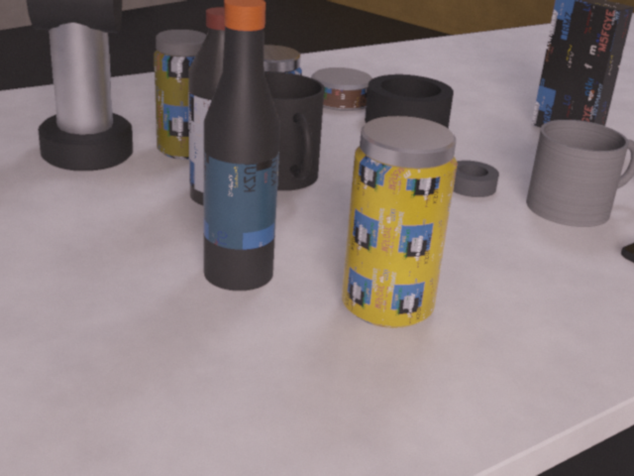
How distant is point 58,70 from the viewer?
0.858 m

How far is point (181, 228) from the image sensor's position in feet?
2.593

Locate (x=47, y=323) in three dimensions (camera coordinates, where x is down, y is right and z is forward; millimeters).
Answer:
(65, -206, 643)

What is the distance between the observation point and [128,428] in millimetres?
547

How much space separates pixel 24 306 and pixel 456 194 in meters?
0.456

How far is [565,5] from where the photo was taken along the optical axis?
101.9cm

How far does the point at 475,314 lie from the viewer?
2.271ft

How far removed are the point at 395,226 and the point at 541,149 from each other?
11.60 inches

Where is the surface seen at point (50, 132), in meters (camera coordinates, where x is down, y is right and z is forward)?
(-0.111, -0.280, 0.884)

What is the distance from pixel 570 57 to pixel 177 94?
1.598ft

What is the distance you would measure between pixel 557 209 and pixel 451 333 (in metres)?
0.248

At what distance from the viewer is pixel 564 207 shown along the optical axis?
841 mm

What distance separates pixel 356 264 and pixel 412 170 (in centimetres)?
9.3

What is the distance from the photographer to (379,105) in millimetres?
1028

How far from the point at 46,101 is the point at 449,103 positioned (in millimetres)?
504

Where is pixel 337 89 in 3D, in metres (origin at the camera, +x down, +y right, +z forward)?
(-0.191, 0.026, 1.085)

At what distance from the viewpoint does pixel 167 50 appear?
2.858 feet

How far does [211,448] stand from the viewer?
53.5 centimetres
